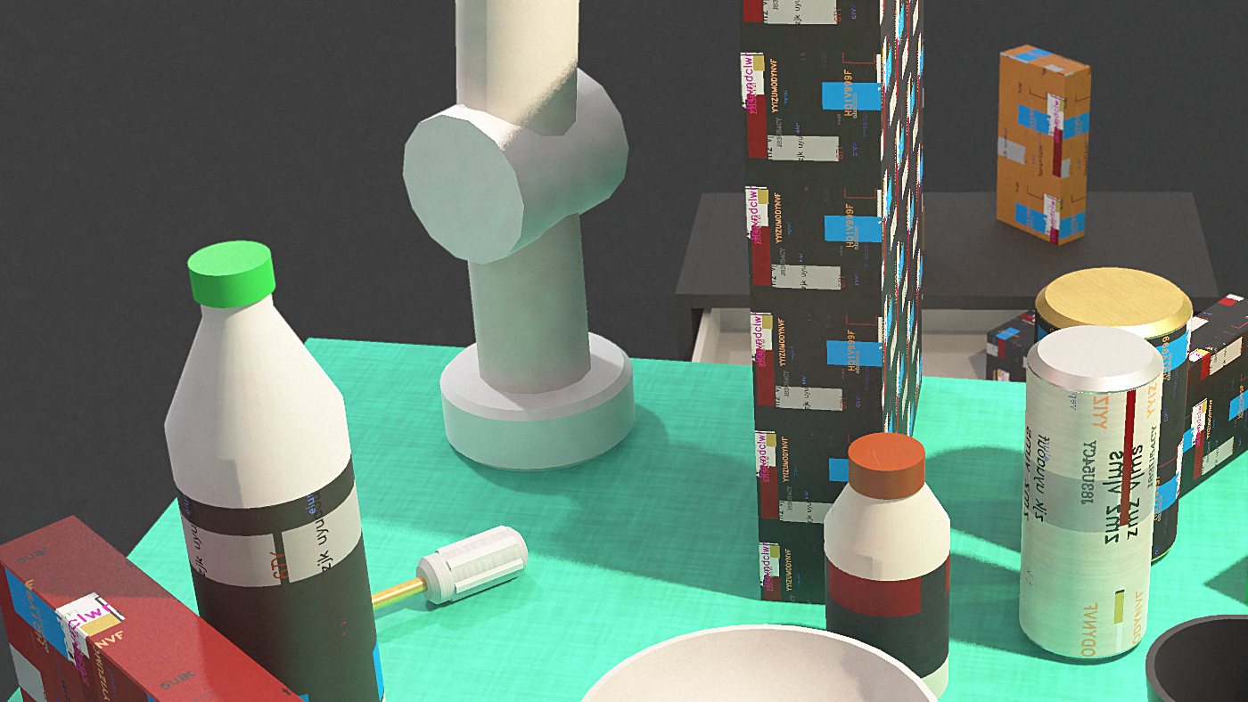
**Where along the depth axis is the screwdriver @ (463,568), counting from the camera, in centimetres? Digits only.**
92.2

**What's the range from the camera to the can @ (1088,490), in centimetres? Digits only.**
82.1

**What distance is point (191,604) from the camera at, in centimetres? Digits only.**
94.2

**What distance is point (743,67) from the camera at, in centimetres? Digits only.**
80.3

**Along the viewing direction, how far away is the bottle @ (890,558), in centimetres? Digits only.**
80.6

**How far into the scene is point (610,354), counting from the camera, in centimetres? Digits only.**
106.1

